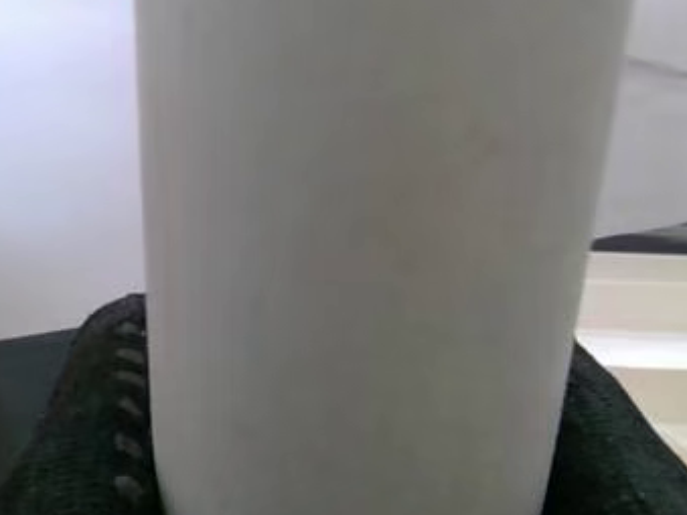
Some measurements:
The upright leg at pixel column 390, row 284 has a depth from the camera of 5.3 cm.
The point at column 221, row 130 and the upright leg at pixel column 390, row 284 are 1.5 cm apart.
The depth at the point at column 221, row 130 is 5.3 cm.
Along the camera's viewing axis, the point at column 487, row 481 is 5.9 cm out.
The segment joining the point at column 487, row 481 and the point at column 675, row 463 has a length of 1.9 cm.
Measured point to point, the point at column 51, row 505 and the point at column 88, row 473 are 0.4 cm apart.
Along the camera's viewing axis, the point at column 82, row 410 is 6.5 cm out.
The range from the camera to the point at column 675, row 463 is 6.9 cm.
